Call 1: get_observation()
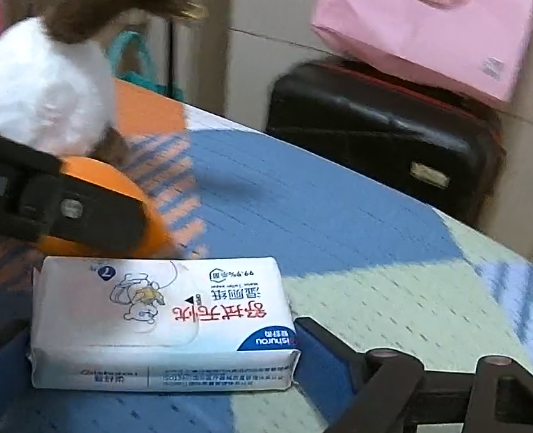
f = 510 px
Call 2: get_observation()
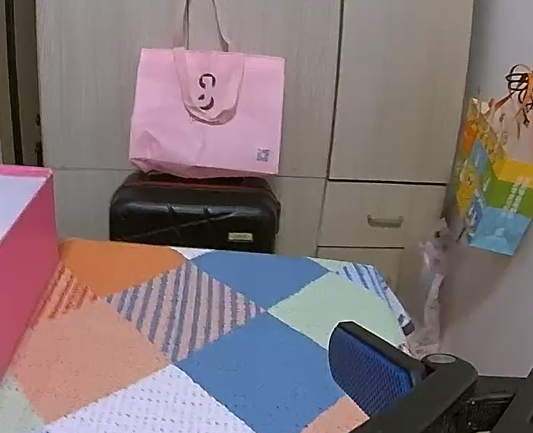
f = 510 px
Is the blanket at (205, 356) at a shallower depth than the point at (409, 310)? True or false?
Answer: true
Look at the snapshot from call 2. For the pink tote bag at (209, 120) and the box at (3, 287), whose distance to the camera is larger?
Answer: the pink tote bag
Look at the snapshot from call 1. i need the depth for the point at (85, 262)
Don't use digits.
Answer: six inches
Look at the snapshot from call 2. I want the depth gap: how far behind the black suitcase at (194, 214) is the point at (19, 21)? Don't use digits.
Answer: seven inches
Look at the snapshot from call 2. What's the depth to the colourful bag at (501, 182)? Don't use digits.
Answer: thirty-four inches
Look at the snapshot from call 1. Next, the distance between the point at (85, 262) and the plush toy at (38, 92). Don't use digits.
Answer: three inches
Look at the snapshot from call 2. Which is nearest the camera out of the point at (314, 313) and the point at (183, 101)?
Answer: the point at (314, 313)
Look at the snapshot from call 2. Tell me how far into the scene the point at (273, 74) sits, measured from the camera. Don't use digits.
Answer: forty-two inches
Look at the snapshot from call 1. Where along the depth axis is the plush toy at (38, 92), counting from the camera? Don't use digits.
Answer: seven inches
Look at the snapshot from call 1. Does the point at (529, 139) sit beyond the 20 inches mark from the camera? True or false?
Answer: true
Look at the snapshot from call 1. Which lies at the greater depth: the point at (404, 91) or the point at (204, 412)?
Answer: the point at (404, 91)
